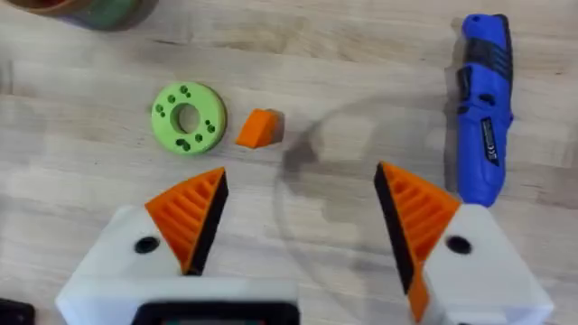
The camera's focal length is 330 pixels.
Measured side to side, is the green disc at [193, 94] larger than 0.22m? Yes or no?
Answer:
no
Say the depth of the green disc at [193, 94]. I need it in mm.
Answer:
396
